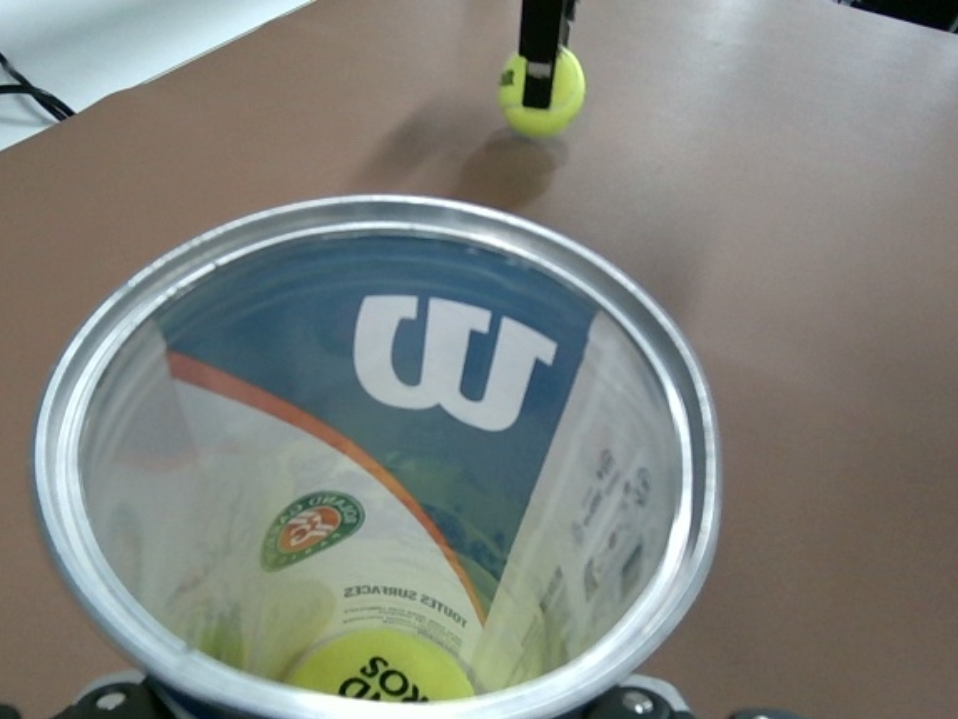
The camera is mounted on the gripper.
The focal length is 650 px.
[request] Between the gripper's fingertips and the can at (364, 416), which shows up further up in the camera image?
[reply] The can at (364, 416) is further up in the camera image.
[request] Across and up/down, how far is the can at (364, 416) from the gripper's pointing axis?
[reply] To line the gripper up with the can at (364, 416) in its own frame, it should move 8 millimetres left and 60 millimetres up.
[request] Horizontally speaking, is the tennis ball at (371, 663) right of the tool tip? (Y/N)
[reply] N
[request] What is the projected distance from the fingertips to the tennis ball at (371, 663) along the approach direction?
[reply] About 48 millimetres along the axis.
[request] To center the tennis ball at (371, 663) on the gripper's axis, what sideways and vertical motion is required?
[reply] It's 11 millimetres left and 27 millimetres down in the gripper's frame.
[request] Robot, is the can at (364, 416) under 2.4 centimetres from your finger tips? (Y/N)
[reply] N
